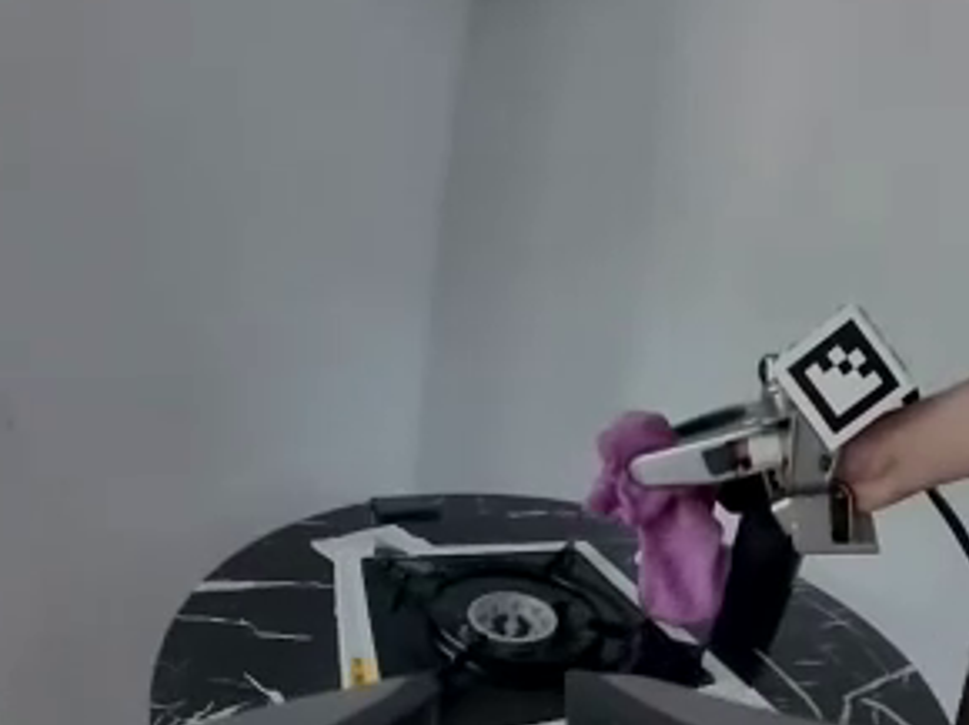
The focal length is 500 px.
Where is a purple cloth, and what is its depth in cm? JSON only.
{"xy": [679, 529], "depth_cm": 35.9}
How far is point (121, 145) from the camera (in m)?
0.49
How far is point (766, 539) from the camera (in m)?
0.47
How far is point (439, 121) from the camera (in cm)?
109.1
